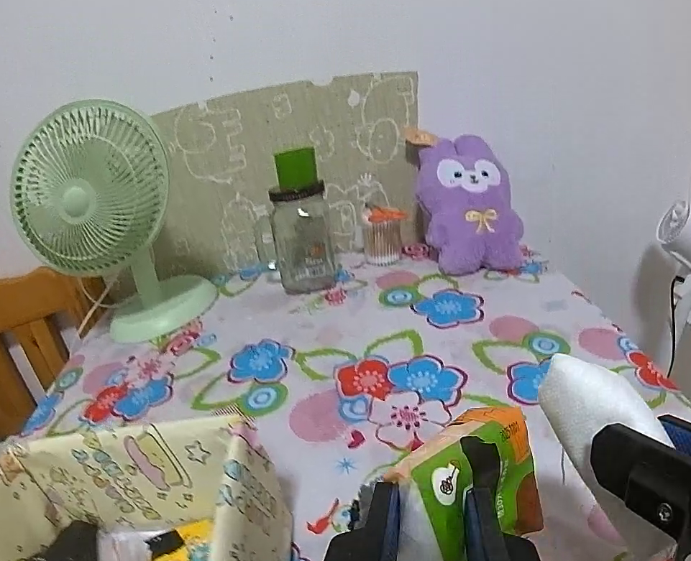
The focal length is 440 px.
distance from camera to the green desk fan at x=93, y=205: 0.440 metres
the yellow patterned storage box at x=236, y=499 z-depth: 0.179 metres
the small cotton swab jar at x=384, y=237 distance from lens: 0.639 metres
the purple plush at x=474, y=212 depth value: 0.576 metres
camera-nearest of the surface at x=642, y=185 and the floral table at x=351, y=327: the floral table at x=351, y=327
